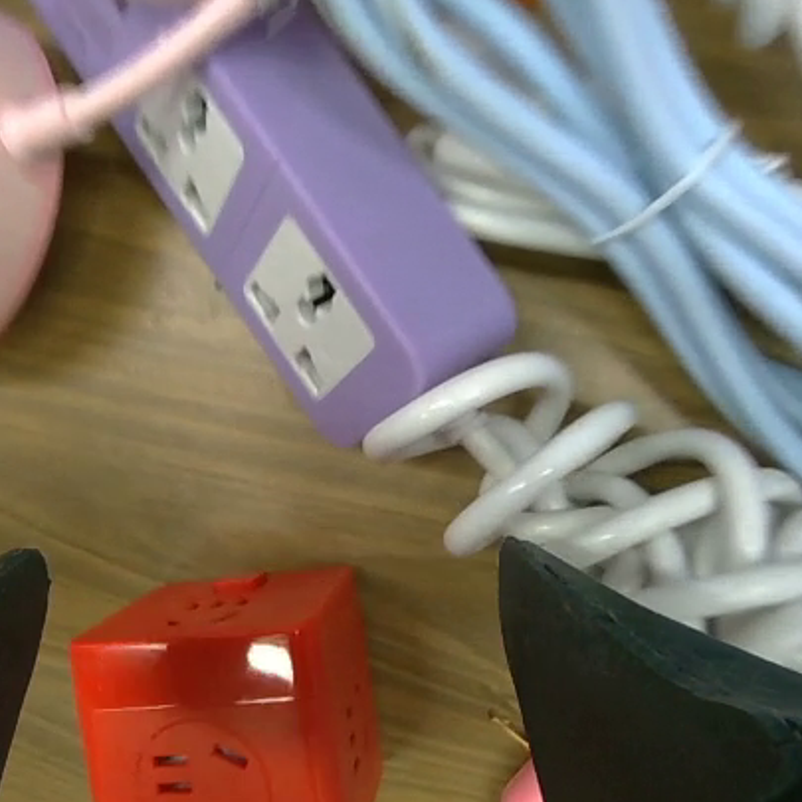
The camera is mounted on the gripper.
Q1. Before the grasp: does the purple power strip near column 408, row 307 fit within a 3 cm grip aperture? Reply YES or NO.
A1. NO

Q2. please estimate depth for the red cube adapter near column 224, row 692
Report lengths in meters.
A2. 0.166 m

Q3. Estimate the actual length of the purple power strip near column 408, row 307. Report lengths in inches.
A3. 3.2 in

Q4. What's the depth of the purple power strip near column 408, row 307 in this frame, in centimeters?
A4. 16.1 cm

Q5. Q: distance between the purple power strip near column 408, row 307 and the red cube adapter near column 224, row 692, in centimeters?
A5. 8.9 cm

